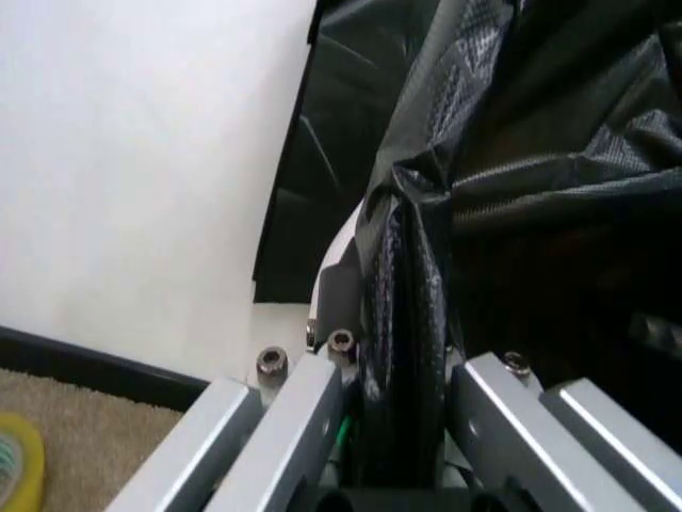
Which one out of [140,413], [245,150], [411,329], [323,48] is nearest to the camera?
[411,329]

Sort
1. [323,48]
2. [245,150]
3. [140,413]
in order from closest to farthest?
[323,48]
[245,150]
[140,413]

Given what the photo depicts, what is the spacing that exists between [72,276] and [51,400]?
0.435ft

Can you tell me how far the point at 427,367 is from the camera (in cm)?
8.7

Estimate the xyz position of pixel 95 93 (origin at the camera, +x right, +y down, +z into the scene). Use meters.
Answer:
(-0.244, -0.124, 0.346)

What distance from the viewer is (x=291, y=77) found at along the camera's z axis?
36.9cm

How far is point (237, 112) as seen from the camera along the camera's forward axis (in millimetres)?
373

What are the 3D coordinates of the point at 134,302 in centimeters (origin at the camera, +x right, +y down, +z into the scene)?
(-25.8, 4.2, 43.8)

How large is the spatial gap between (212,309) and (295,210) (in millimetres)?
166

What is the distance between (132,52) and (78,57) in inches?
1.96

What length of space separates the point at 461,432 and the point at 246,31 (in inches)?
13.83

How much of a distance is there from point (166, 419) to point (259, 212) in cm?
26.8

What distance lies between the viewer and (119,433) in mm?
452

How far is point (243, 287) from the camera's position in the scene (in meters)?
0.453

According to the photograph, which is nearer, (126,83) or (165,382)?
(126,83)

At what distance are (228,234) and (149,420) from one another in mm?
237

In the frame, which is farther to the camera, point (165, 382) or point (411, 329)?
point (165, 382)

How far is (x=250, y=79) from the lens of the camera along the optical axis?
0.363 meters

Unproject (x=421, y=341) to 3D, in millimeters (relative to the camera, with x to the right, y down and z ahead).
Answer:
(21, 16, 88)

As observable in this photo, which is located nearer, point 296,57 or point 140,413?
point 296,57

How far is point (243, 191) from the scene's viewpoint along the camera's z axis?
40.6cm

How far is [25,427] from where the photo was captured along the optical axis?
37.5 centimetres

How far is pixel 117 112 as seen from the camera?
356 millimetres
